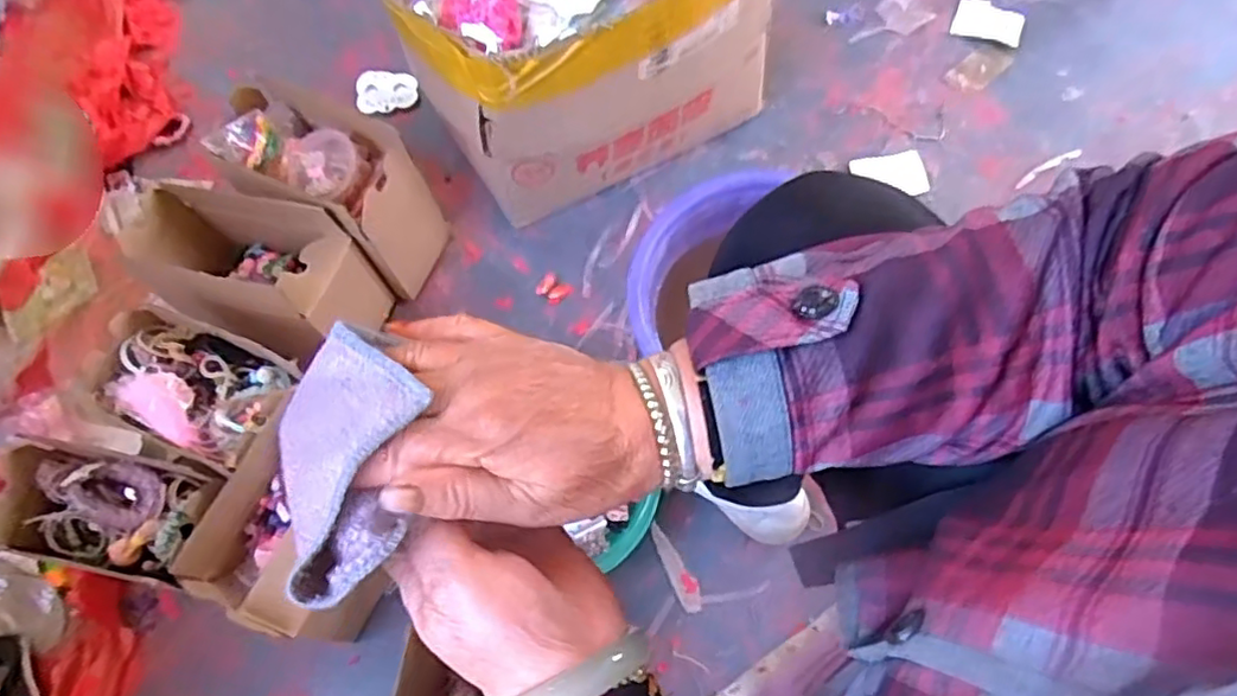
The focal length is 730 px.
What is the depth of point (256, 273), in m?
0.756
